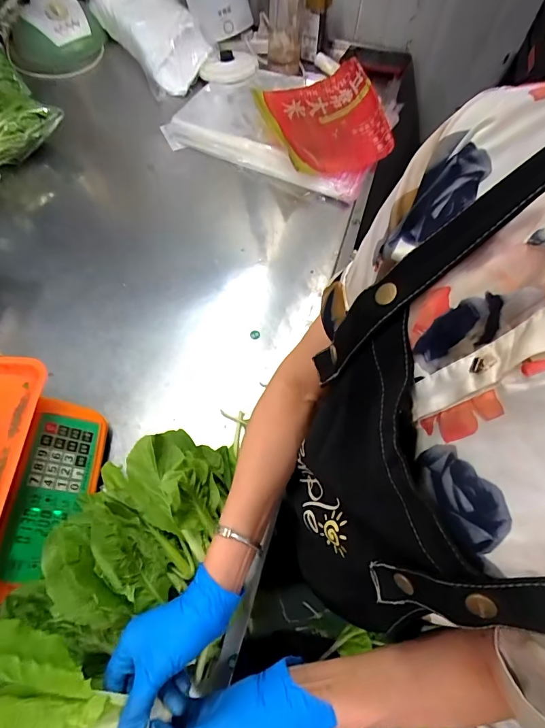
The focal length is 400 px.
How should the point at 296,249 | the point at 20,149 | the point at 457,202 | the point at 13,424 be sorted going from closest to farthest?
1. the point at 457,202
2. the point at 13,424
3. the point at 296,249
4. the point at 20,149

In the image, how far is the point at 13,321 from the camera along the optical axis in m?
0.684

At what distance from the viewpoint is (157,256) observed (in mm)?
768

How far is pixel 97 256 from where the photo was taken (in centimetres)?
75.5

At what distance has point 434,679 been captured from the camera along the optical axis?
0.342 metres

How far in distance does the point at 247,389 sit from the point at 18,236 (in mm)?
602

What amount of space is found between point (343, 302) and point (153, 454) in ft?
0.948

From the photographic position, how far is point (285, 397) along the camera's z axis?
1.377 feet

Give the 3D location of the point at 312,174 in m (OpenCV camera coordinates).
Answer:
(0.079, -0.371, 0.776)

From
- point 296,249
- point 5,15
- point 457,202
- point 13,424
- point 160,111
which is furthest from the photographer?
point 5,15

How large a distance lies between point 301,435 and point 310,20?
97.0cm

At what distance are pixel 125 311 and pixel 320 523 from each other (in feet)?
1.605

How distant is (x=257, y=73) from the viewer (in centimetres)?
96.2

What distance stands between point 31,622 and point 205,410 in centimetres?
31.2

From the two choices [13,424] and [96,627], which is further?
[13,424]

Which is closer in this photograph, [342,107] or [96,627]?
[96,627]

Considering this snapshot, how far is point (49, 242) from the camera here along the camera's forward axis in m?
0.802

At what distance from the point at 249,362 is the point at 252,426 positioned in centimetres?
22.4

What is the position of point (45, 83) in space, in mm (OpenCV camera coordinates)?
(-594, -735, 1038)

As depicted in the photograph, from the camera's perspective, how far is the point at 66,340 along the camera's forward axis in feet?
2.181

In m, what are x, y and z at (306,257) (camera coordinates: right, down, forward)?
(0.062, -0.196, 0.728)

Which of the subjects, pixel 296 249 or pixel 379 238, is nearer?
pixel 379 238

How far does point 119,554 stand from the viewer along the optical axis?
389 millimetres
